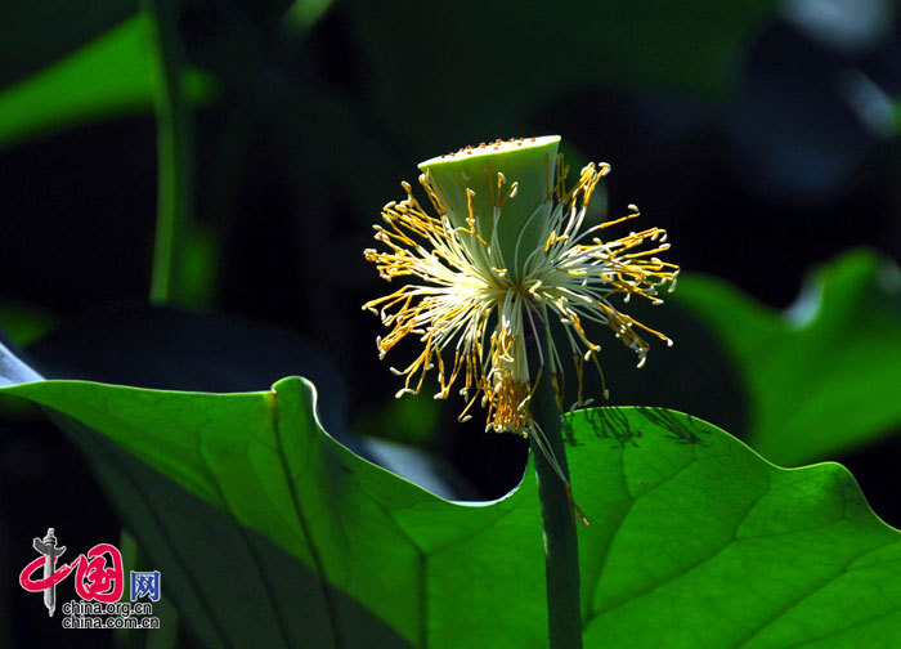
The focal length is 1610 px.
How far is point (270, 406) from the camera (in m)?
0.43
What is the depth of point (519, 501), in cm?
44.6
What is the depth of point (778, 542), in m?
0.45
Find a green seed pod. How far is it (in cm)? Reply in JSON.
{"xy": [498, 193], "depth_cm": 40.7}
